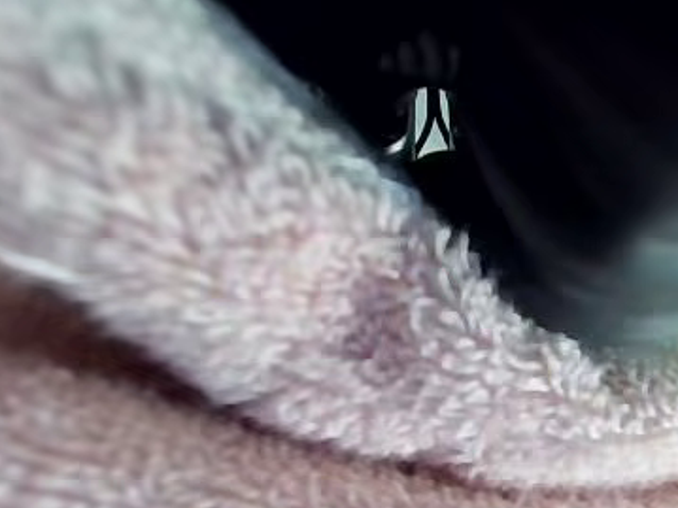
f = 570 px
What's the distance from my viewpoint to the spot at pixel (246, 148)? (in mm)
I'd estimate 61 millimeters.

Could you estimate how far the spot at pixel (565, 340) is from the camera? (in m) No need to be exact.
0.06 meters, roughly.

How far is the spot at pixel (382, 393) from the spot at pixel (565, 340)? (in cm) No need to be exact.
Somewhere around 2 centimeters.

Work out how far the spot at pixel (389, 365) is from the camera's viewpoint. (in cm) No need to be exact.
The depth is 6 centimeters.

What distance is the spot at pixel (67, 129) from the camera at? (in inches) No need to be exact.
The spot at pixel (67, 129) sits about 2 inches away.

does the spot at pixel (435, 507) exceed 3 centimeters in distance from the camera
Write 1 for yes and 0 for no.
1

